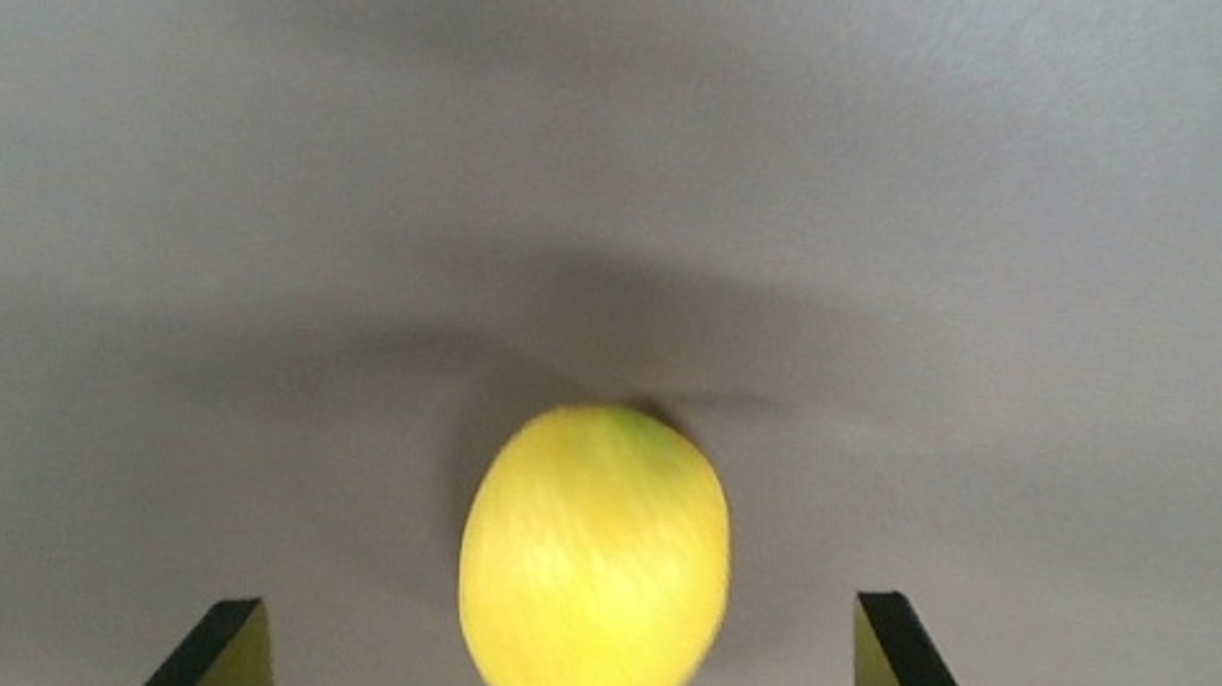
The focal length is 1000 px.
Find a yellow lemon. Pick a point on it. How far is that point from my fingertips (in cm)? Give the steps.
Where the fingertips would meet: at (564, 607), depth ≈ 16.4 cm
Yellow lemon: at (594, 569), depth ≈ 19.6 cm
Ahead = object depth − fingertip depth = 19.6 − 16.4 = 3.2 cm
Right of the fingertips ≈ 0.4 cm
Down from the fingertips ≈ 0.4 cm
Straight-line distance = √(ahead² + right² + down²) = √(3.2² + 0.4² + 0.4²) = 3.2 cm
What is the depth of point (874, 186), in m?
0.220
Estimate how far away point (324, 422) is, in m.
0.252
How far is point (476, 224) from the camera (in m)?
0.233
